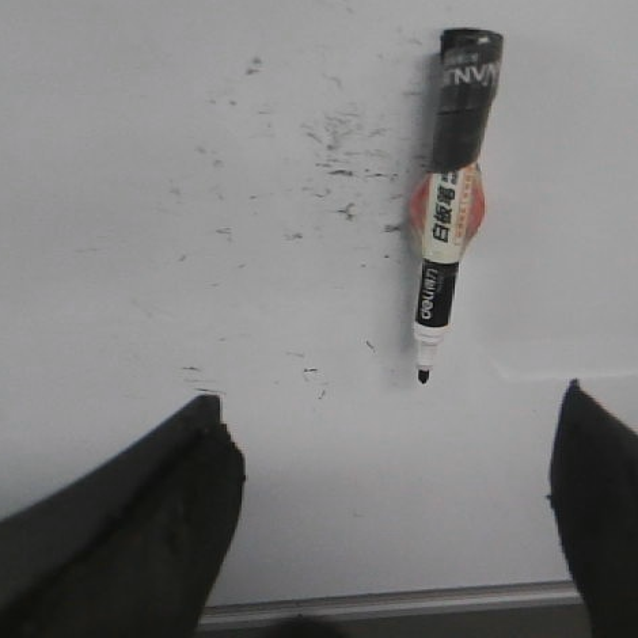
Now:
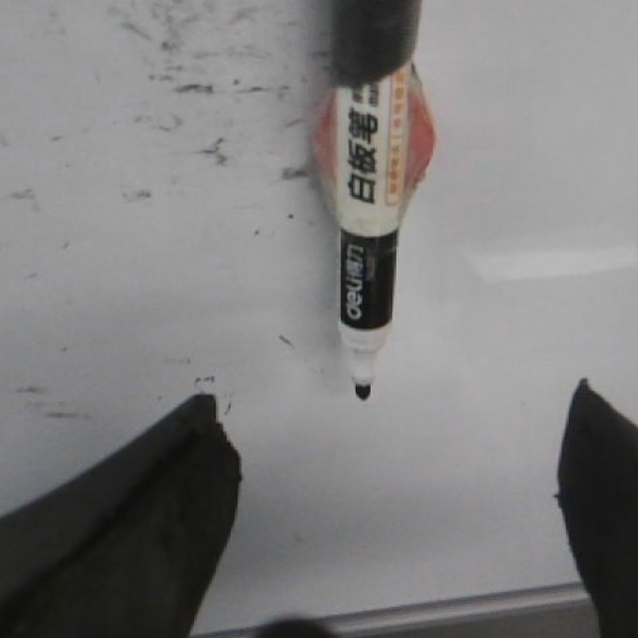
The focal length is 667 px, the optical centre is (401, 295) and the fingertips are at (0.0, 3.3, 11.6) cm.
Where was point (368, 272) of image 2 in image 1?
[438, 287]
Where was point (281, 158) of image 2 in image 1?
[386, 218]
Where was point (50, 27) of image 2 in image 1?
[266, 133]
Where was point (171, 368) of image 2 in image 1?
[289, 360]
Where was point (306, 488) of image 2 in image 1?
[368, 466]
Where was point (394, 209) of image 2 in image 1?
[458, 248]
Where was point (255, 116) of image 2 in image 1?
[375, 191]
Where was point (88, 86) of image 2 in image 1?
[279, 167]
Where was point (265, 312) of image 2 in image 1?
[359, 323]
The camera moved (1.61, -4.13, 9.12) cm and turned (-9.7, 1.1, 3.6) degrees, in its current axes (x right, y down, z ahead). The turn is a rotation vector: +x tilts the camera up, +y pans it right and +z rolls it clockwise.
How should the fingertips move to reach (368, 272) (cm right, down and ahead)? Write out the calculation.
Match in image 1: (438, 287)
Lens distortion: small
With the camera's turn undone = (438, 287) rotated by (9.7, -1.1, -3.6) degrees = (421, 171)
Parallax in y = 171 − 272 = -101 px
Pixels from centre = 171 − 295 = -124 px
Depth = (focal length × move down − pixels from centre × move ahead) ÷ parallax = (667 × (-4.13) − (-124) × 9.12) ÷ (-101) = (-2754.71 − (-1130.88)) ÷ (-101) = -1623.83 ÷ (-101) = 16.1 cm
Right of the camera = (x − centre x) × depth ÷ focal length = (368 − 401) × 16.1 ÷ 667 = -0.8 cm
Down from the camera = (y − centre y) × depth ÷ focal length = (272 − 295) × 16.1 ÷ 667 = -0.6 cm
From the fingertips = (right, down, depth) − fingertips = (-0.8, -0.6, 16.1) − (0.0, 3.3, 11.6) = (-0.8, -3.9, 4.5) cm
Between the fingers? no
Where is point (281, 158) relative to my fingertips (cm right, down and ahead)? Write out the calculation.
Match in image 1: (386, 218)
Lens distortion: small
With the camera's turn undone = (386, 218) rotated by (9.7, -1.1, -3.6) degrees = (364, 102)
Parallax in x = 364 − 281 = 83 px
Pixels from centre = 364 − 401 = -37 px
Depth = (focal length × move right − pixels from centre × move ahead) ÷ parallax = (667 × 1.61 − (-37) × 9.12) ÷ 83 = (1073.87 − (-337.44)) ÷ 83 = 1411.31 ÷ 83 = 17.0 cm
Right of the camera = (x − centre x) × depth ÷ focal length = (281 − 401) × 17.0 ÷ 667 = -3.1 cm
Down from the camera = (y − centre y) × depth ÷ focal length = (158 − 295) × 17.0 ÷ 667 = -3.5 cm
From the fingertips = (right, down, depth) − fingertips = (-3.1, -3.5, 17.0) − (0.0, 3.3, 11.6) = (-3.1, -6.8, 5.4) cm
Between the fingers? no
